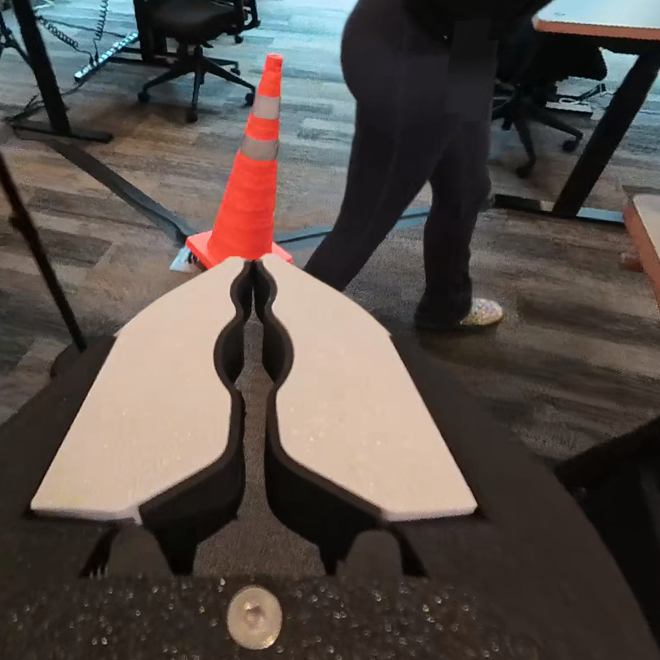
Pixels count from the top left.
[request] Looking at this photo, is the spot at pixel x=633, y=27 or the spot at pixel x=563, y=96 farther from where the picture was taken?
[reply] spot at pixel x=563, y=96
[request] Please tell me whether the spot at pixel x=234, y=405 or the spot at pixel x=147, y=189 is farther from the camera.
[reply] spot at pixel x=147, y=189
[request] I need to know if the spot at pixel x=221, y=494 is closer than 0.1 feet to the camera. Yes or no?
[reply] No.
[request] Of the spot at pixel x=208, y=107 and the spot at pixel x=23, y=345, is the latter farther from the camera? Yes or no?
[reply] No.
